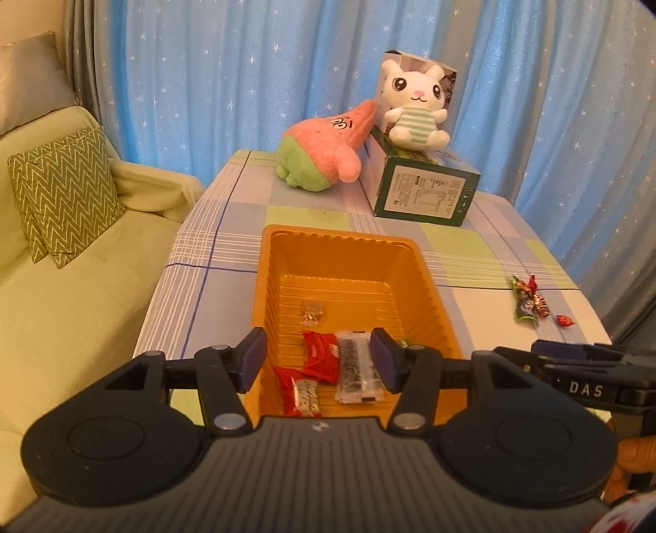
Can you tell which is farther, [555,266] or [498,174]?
[498,174]

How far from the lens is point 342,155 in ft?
1.812

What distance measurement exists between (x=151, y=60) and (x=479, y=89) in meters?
1.117

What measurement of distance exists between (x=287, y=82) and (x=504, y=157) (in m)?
0.683

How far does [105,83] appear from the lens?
2.793 feet

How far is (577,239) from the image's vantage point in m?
0.865

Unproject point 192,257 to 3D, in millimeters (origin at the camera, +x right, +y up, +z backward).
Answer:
(-184, 3, -420)

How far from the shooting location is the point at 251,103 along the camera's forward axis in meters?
0.853

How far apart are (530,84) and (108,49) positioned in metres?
1.457

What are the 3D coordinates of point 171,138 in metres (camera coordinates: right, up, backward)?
(-0.580, 0.474, -1.036)

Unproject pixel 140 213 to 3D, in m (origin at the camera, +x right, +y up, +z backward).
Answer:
(-0.683, 0.176, -1.016)

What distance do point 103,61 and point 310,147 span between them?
103.8cm

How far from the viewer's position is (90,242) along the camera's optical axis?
84.7cm

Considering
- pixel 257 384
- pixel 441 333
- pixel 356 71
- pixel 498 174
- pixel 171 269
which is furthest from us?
pixel 498 174

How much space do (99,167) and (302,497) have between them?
117.6cm

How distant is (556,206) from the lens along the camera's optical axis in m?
0.789

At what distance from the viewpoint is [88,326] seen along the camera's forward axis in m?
0.631

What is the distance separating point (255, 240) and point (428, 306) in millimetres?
276

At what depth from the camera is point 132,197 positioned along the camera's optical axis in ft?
3.310

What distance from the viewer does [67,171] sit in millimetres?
712

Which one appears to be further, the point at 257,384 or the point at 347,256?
the point at 347,256

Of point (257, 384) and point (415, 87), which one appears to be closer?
point (257, 384)

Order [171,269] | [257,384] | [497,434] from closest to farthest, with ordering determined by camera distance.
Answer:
[497,434]
[257,384]
[171,269]
